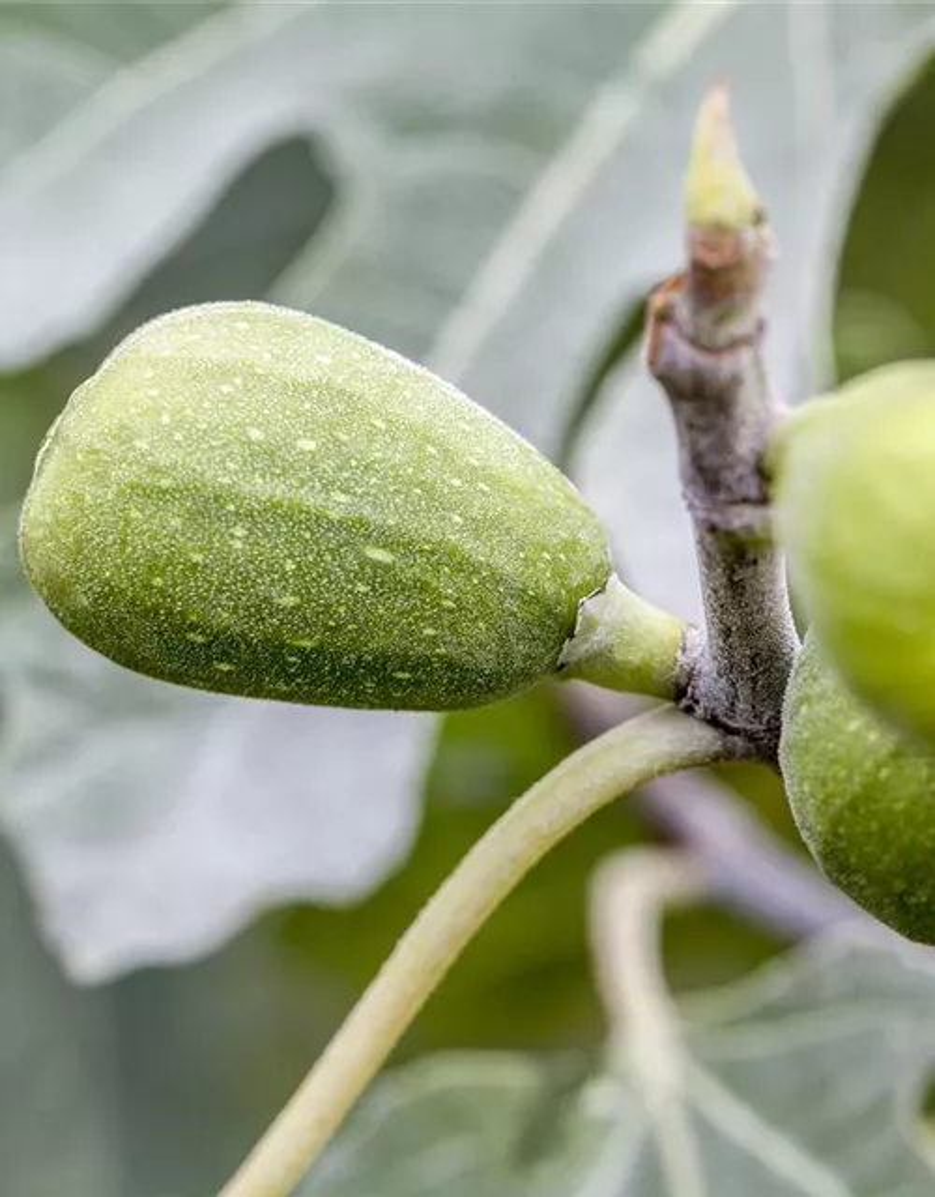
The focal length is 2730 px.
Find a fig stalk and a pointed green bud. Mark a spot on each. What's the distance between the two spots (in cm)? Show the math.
Fig stalk: at (726, 440), depth ≈ 18.8 cm
Pointed green bud: at (719, 173), depth ≈ 17.5 cm
Gap across the image ≈ 1.6 cm
Depth gap = 18.8 - 17.5 = 1.3 cm
Straight-line distance = sqrt(gap across the image^2 + depth gap^2) = sqrt(1.6^2 + 1.3^2) = 2.1 cm
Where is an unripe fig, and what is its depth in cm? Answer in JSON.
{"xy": [302, 522], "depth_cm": 20.6}
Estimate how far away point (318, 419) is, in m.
0.208
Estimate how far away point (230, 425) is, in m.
0.206
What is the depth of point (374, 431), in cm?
20.9
